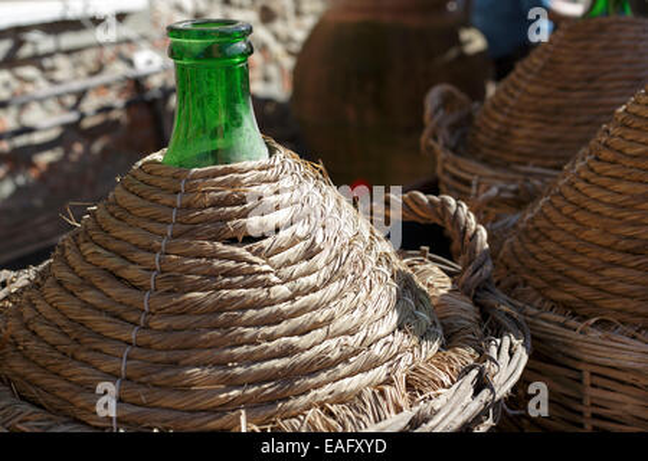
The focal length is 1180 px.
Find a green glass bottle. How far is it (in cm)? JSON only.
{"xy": [212, 95], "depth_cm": 95.4}
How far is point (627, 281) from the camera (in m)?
1.102
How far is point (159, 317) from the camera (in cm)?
91.3
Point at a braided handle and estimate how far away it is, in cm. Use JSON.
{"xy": [457, 231], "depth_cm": 115.2}
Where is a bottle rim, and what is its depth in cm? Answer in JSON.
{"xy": [209, 29], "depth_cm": 93.0}
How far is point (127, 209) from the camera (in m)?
0.968
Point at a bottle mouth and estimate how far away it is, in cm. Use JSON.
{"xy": [209, 39], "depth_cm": 93.0}
